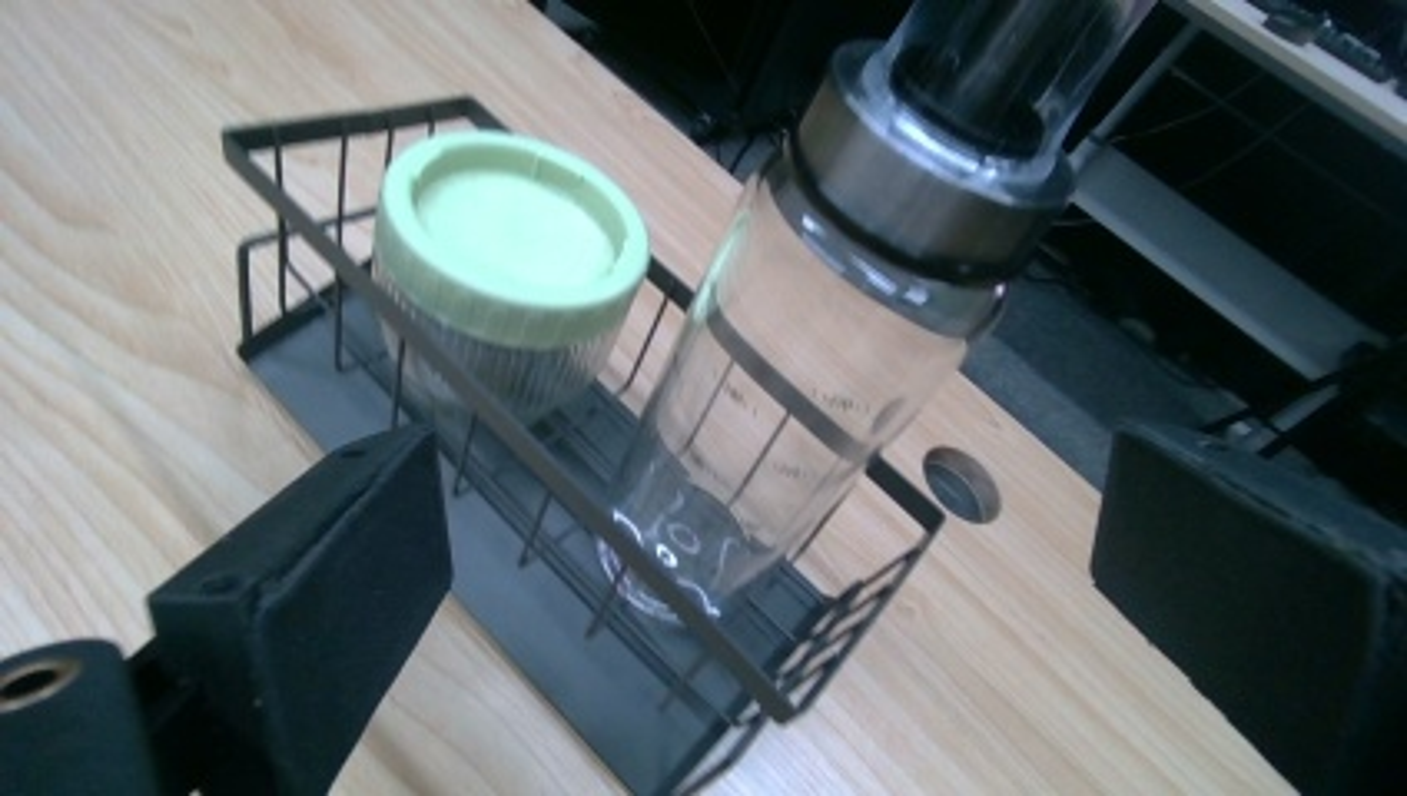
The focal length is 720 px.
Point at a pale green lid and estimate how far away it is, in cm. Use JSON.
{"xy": [506, 250], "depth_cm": 20.9}
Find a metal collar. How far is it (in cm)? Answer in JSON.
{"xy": [907, 184], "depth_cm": 11.5}
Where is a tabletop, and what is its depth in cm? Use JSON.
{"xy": [967, 489], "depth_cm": 39.2}
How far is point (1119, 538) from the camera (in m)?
0.086
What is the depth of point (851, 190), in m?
0.120
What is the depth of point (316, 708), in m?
0.063
